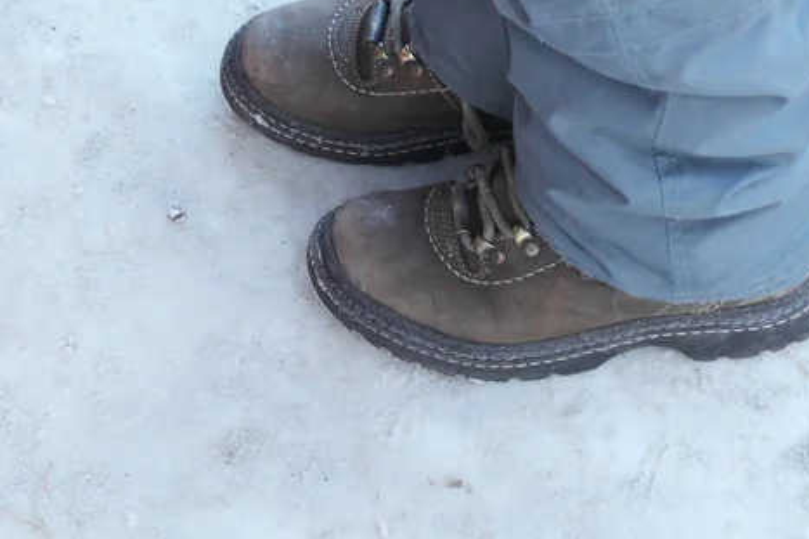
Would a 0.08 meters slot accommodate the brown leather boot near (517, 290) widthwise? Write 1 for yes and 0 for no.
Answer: 0
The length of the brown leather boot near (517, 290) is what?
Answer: 0.285 meters
